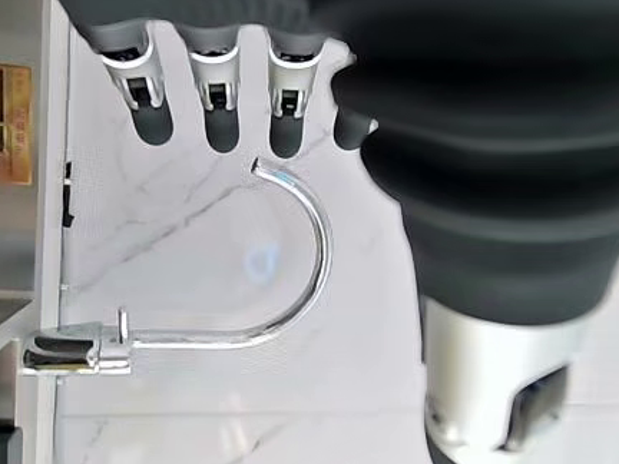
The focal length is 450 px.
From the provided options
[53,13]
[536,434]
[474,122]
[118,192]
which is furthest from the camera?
[118,192]

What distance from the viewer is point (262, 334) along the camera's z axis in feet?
1.69

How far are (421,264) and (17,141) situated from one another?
0.46 meters

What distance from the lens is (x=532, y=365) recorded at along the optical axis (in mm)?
67

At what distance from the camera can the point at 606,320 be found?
0.69m

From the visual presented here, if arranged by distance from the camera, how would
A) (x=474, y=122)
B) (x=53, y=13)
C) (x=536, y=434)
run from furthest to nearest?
(x=53, y=13) → (x=536, y=434) → (x=474, y=122)

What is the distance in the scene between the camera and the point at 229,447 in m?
0.60

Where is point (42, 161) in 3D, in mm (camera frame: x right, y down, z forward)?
(-261, -68, 423)

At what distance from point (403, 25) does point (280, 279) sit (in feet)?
1.80

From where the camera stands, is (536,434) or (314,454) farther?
(314,454)

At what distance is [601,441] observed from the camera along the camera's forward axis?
72.0 centimetres

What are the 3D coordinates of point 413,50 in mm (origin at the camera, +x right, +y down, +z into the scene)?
(13, -23, 57)

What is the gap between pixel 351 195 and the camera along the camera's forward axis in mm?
610

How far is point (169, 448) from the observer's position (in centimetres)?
57.5

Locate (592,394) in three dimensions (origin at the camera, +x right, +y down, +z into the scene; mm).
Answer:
(437, 254, 698)

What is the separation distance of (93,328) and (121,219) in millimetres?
148

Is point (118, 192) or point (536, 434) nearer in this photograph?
point (536, 434)

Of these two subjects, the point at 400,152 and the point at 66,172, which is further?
the point at 66,172

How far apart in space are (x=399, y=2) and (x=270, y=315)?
56.3cm

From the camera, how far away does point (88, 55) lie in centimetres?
50.7

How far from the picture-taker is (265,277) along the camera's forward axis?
58.8cm

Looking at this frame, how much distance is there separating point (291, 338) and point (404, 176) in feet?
1.86
